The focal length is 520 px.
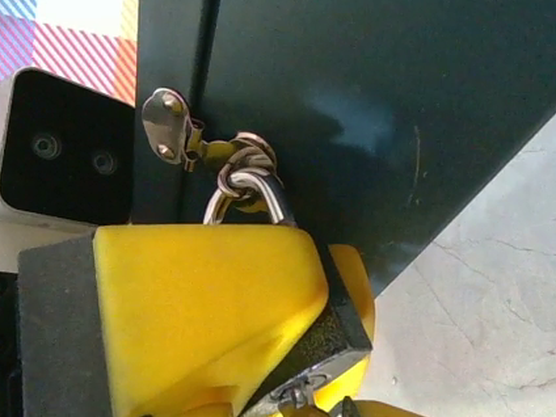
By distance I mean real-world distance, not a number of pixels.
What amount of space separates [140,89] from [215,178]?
0.03 meters

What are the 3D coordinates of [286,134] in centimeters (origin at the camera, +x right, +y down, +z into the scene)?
(0.2, -1.5, 10.3)

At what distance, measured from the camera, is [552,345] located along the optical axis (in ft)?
0.53

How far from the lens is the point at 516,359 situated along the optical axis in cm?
17.7

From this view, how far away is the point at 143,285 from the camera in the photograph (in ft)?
0.27

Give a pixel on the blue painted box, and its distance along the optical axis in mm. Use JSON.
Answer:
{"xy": [418, 50], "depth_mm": 78}

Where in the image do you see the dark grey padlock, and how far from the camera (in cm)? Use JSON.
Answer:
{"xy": [342, 328], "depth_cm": 8.3}

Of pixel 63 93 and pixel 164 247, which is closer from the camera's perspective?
pixel 164 247

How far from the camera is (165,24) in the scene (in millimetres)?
101

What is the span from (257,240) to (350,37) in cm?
3.6

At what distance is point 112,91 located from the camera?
24.27 inches

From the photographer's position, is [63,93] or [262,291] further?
[63,93]

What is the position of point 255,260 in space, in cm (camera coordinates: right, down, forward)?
(-0.4, 0.9, 8.4)

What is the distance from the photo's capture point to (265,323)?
0.08 meters

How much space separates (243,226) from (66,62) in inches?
23.09

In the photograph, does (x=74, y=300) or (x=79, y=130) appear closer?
(x=74, y=300)

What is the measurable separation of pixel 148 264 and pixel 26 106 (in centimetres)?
8.4

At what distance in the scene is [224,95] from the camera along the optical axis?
0.10 m

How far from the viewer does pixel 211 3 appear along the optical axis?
9.2 cm
